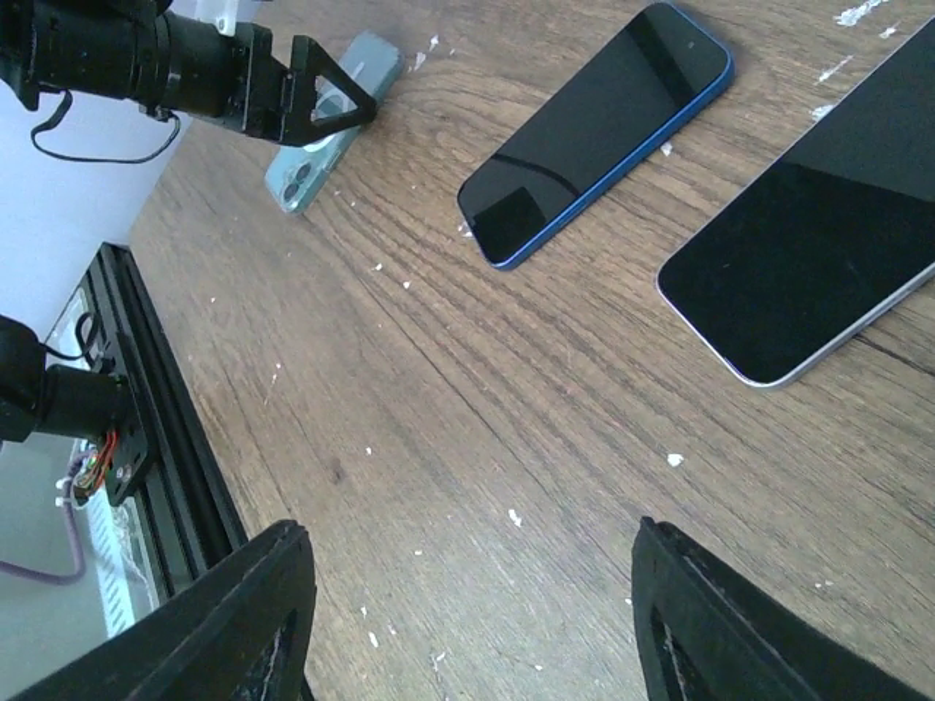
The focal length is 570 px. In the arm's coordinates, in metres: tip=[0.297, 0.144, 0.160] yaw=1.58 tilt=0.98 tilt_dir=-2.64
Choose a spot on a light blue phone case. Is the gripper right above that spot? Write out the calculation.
Light blue phone case: pixel (300, 171)
Where the gripper would land: (705, 569)
Offset right in the image ≈ -0.265 m
Offset up in the image ≈ 0.296 m
Image right, in the arm's axes = (cos(yaw), sin(yaw)) = (cos(1.58), sin(1.58)) = (-0.009, 1.000)
Image up, in the arm's axes = (-sin(yaw), cos(yaw)) = (-1.000, -0.009)
Move = offset right × image right + offset up × image up = -0.265 × (-0.009, 1.000) + 0.296 × (-1.000, -0.009) = (-0.294, -0.268) m
New position = tip + move = (0.297, 0.144) + (-0.294, -0.268) = (0.003, -0.124) m
Length of the move = √((-0.294)² + (-0.268)²) = 0.398 m
Lined up (within 0.02 m)? 0.398 ≥ 0.02, so no
